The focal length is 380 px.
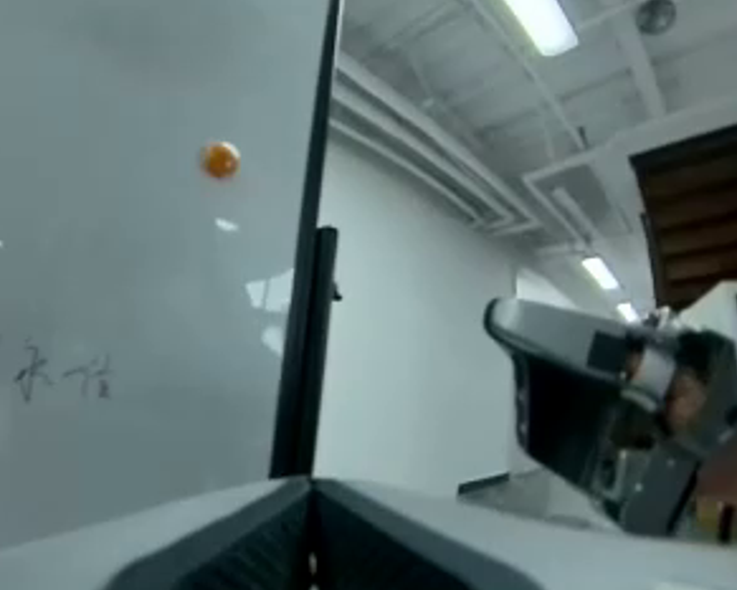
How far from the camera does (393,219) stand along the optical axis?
2.470 metres

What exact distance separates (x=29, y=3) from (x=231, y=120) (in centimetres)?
19.3

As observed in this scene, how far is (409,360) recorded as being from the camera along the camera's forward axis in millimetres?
2398

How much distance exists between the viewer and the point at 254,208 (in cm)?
30.7

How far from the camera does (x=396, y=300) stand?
237.9cm

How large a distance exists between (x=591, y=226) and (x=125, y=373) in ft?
12.574

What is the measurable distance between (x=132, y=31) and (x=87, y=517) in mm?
373

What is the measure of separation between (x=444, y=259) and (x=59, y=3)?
9.075 feet

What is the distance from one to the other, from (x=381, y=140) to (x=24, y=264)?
235.9 cm

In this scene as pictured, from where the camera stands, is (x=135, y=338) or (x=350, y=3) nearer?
(x=135, y=338)

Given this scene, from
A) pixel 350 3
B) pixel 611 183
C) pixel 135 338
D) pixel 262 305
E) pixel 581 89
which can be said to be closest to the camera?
pixel 135 338

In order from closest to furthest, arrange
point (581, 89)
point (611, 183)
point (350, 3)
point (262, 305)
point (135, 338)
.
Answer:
point (135, 338), point (262, 305), point (350, 3), point (581, 89), point (611, 183)

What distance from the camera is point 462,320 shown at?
9.524 feet

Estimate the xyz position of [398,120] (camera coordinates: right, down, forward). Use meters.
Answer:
(0.199, -1.011, 2.126)

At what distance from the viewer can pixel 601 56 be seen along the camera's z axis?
1838mm

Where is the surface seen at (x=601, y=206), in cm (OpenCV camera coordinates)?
(207.1, -76.1, 318.9)

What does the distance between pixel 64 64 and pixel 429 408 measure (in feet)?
8.394

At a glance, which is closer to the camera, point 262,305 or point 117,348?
point 117,348

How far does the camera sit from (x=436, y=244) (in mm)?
2793

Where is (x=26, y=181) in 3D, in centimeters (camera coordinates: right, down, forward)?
(-21.3, -7.5, 17.5)

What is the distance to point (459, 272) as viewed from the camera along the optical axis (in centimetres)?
296.1

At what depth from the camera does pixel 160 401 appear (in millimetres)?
233
